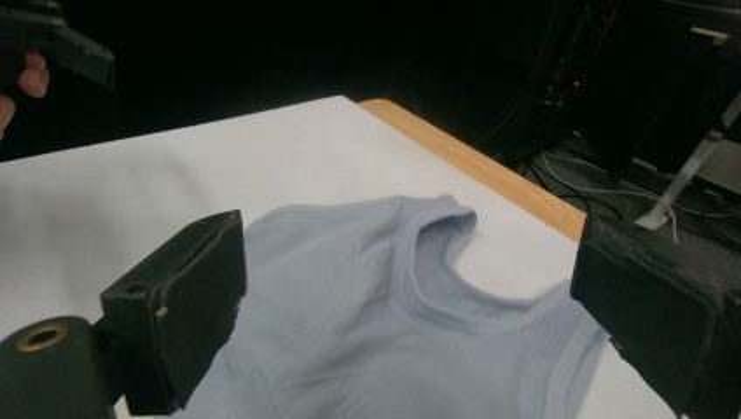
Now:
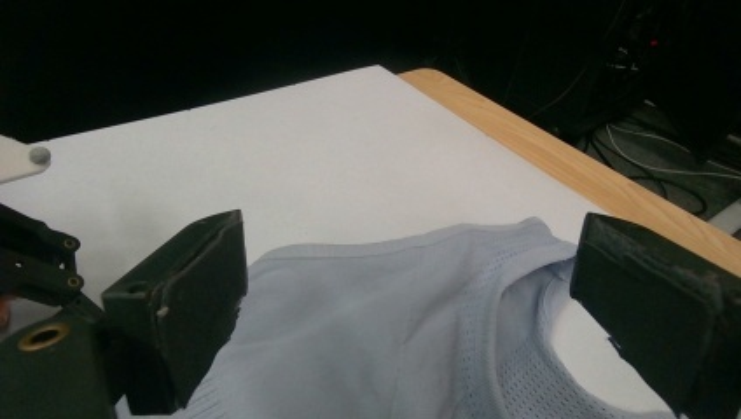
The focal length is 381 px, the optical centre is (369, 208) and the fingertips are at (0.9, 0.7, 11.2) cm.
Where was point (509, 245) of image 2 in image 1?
[427, 206]
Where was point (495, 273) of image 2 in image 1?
[416, 220]
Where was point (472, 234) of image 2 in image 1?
[403, 200]
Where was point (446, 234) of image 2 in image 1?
[386, 199]
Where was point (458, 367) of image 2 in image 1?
[393, 273]
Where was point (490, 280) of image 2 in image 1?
[413, 224]
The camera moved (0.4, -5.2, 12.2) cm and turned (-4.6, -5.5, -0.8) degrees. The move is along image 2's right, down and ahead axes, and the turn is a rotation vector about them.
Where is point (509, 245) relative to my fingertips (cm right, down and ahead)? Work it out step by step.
In image 1: (427, 206)
Lens distortion: small
Without the rotation = (427, 206) rotated by (4.6, 5.5, 0.8) degrees = (466, 176)
Shift in y = 176 - 245 = -69 px
Pixels from centre = 176 - 208 = -32 px
Depth = (focal length * move down - pixels from centre * move ahead) / shift = (381 * (-5.2) - (-32) * 12.2) / (-69) = (-1981.2 - (-390.4)) / (-69) = -1590.8 / (-69) = 23.1 cm
Right of the camera = (x - centre x) * depth / focal length = (509 - 369) * 23.1 / 381 = 8.5 cm
Down from the camera = (y - centre y) * depth / focal length = (245 - 208) * 23.1 / 381 = 2.2 cm
Offset = (right, down, depth) - fingertips = (8.5, 2.2, 23.1) - (0.9, 0.7, 11.2) = (7.6, 1.5, 11.9) cm
Between the fingers? no
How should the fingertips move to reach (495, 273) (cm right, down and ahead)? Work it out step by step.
In image 1: (416, 220)
Lens distortion: small
Without the rotation = (416, 220) rotated by (4.6, 5.5, 0.8) degrees = (454, 190)
Shift in y = 190 - 273 = -83 px
Pixels from centre = 190 - 208 = -18 px
Depth = (focal length * move down - pixels from centre * move ahead) / shift = (381 * (-5.2) - (-18) * 12.2) / (-83) = (-1981.2 - (-219.6)) / (-83) = -1761.6 / (-83) = 21.2 cm
Right of the camera = (x - centre x) * depth / focal length = (495 - 369) * 21.2 / 381 = 7.0 cm
Down from the camera = (y - centre y) * depth / focal length = (273 - 208) * 21.2 / 381 = 3.6 cm
Offset = (right, down, depth) - fingertips = (7.0, 3.6, 21.2) - (0.9, 0.7, 11.2) = (6.1, 2.9, 10.0) cm
Between the fingers? no
